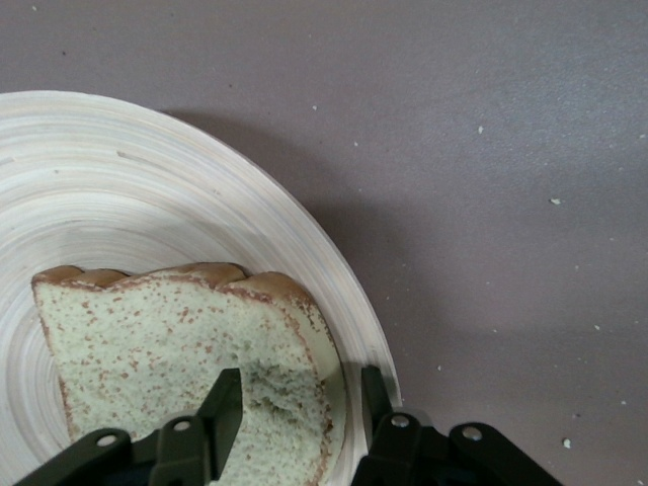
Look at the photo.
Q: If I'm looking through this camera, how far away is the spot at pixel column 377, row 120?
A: about 0.178 m
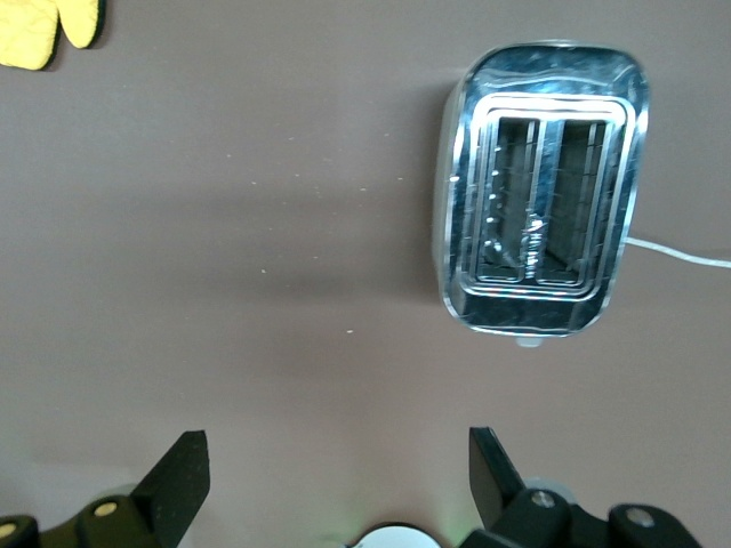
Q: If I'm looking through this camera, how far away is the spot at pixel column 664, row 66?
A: about 0.492 m
